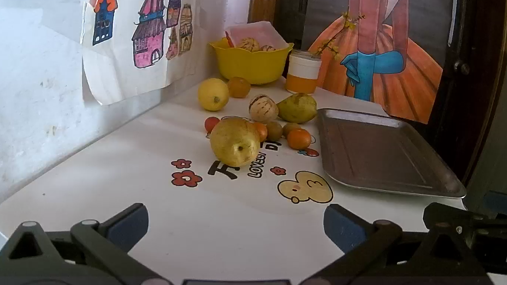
Straight-line distance, the green pear seen at <298, 108> to the big yellow pear seen at <234, 137>? Answer in centimetres. Tell me briefly. Best guess: 20.2 centimetres.
Is the big yellow pear seen at <234, 137>'s width under 8.2 centimetres? Answer yes or no. yes
How far are the small cup seen at <304, 65> and the yellow bowl seen at <259, 66> from each other? Answer in centimetres. Answer in a sentence. I get 11.0 centimetres.
